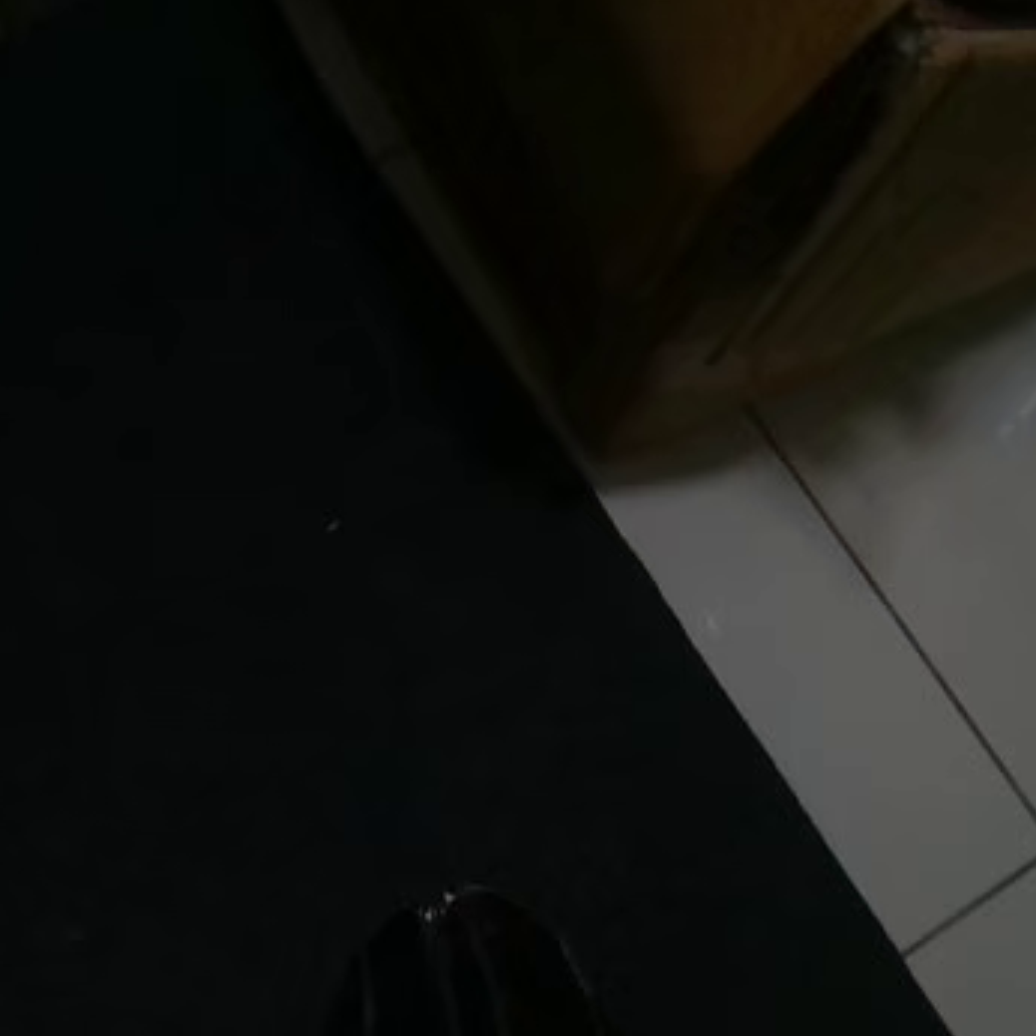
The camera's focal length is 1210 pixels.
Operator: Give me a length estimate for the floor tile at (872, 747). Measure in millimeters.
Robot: It's about 307 millimeters long.
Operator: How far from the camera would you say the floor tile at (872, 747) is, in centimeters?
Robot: The camera is 69 centimeters from the floor tile at (872, 747).
